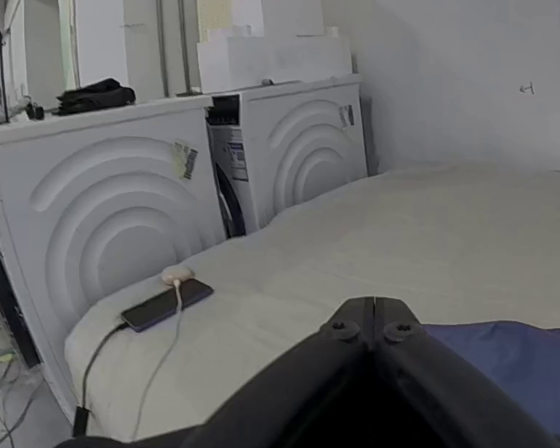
the point at (x=491, y=151) distance from viewpoint:
124.6 cm.
range to the point at (x=129, y=97):
111.2 cm.
the point at (x=239, y=52) distance from viewpoint:
109.5 cm.
the point at (x=326, y=168) depth (from camera):
135.1 cm.
far object the point at (x=38, y=41) vs the point at (x=81, y=417):
The point at (x=38, y=41).
camera range to the point at (x=128, y=164):
89.6 cm.
